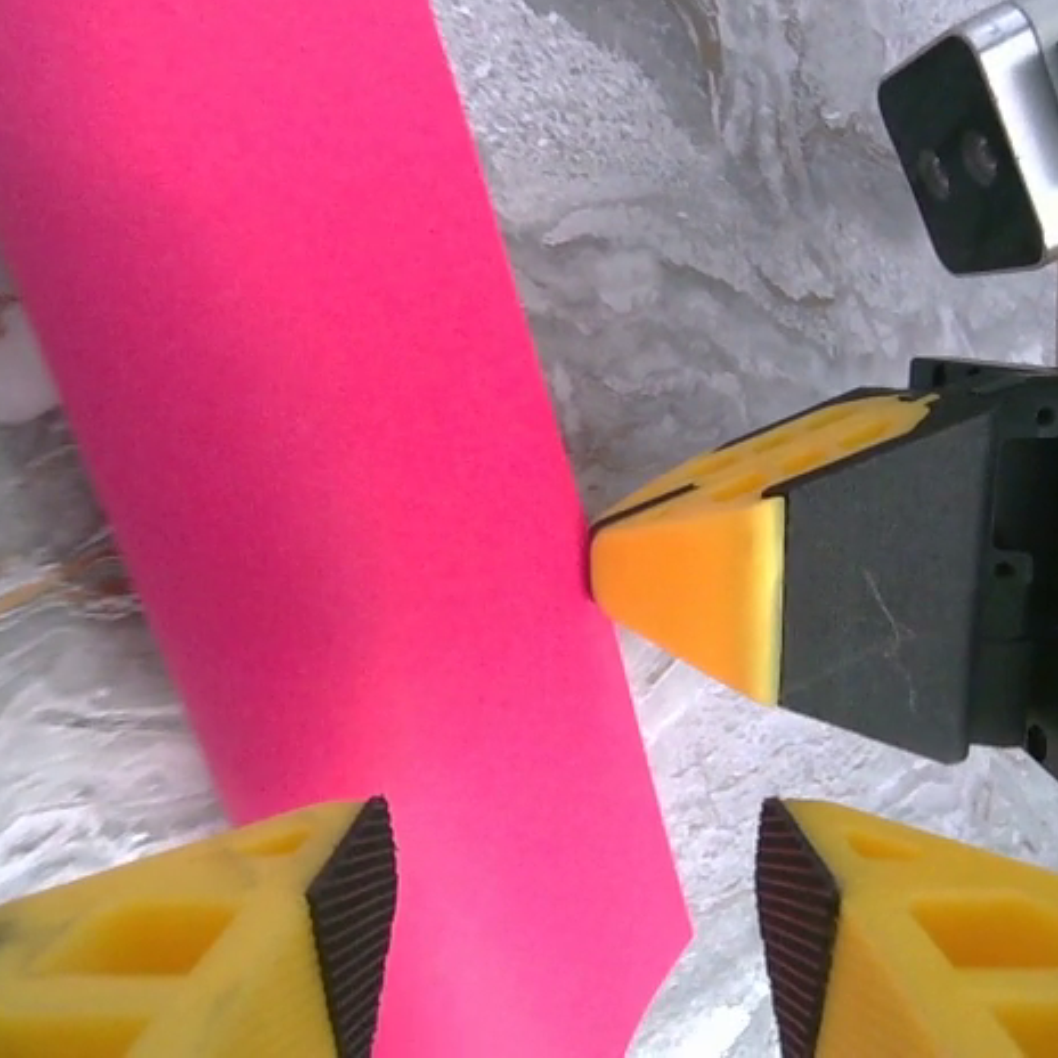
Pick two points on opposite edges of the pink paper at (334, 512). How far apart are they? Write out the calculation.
Real size ≈ 7.3 cm
Edge pixels: (132, 575), (559, 443)
Size in the image = √((559 − 132)² + (575 − 443)²) = 447 px
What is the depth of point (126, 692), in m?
0.141
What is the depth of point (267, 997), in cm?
6.1
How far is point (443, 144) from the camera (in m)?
0.145
